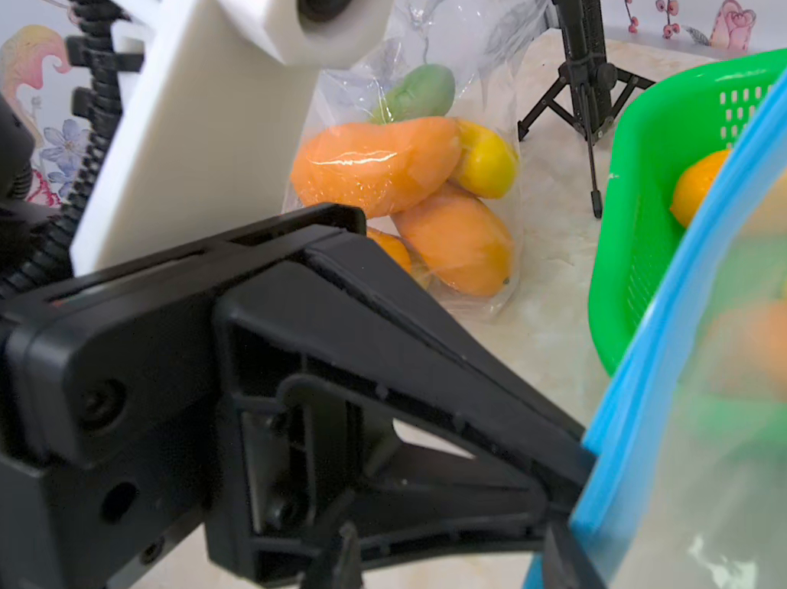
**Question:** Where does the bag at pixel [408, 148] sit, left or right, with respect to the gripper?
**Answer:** Left.

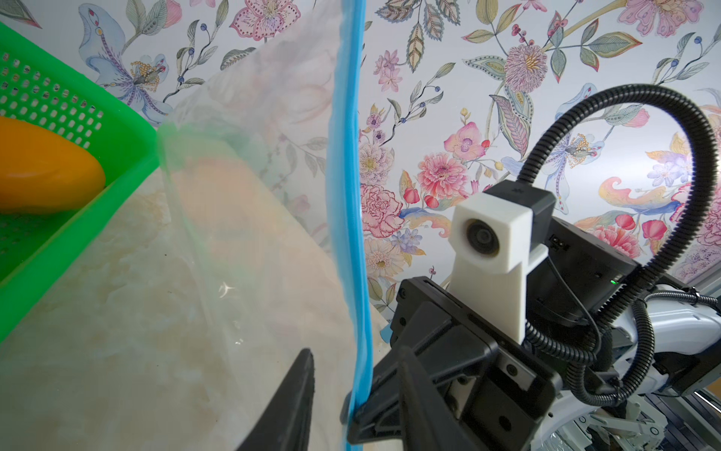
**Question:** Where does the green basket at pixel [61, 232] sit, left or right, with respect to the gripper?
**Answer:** Left.

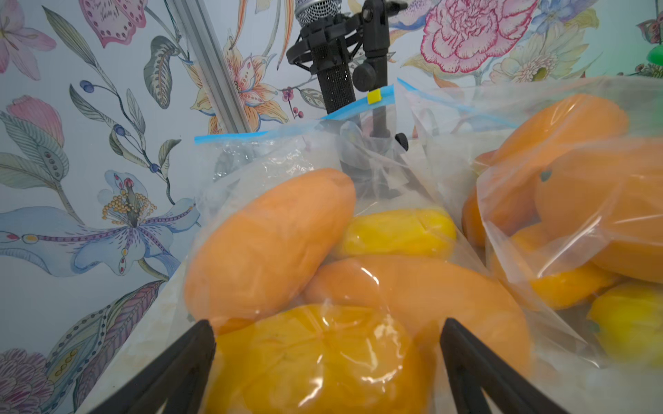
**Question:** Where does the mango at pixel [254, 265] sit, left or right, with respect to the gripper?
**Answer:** Left.

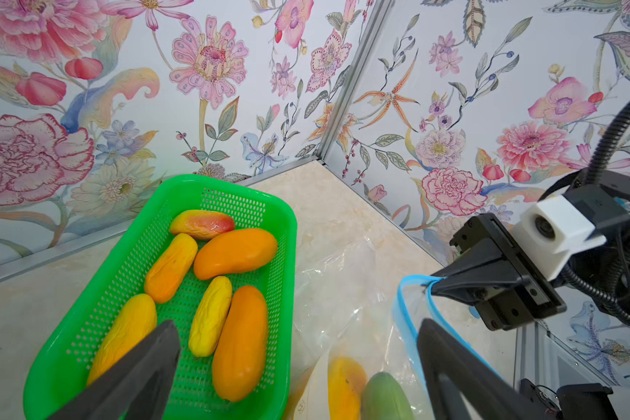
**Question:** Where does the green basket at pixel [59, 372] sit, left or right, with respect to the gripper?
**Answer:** Left.

